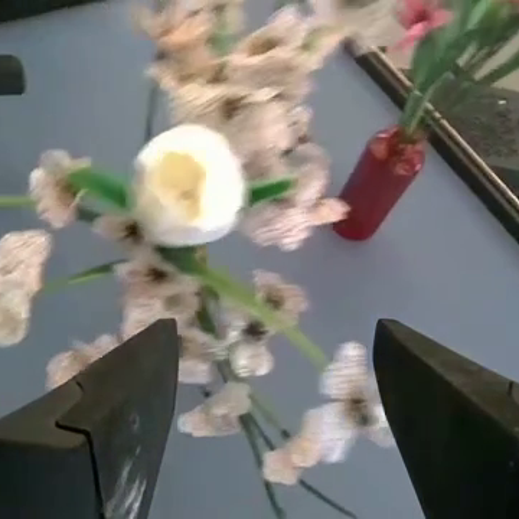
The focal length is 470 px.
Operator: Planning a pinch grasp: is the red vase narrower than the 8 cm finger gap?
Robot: yes
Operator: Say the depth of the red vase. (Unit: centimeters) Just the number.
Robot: 41.2
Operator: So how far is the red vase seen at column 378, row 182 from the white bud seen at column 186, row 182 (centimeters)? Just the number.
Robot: 32.3
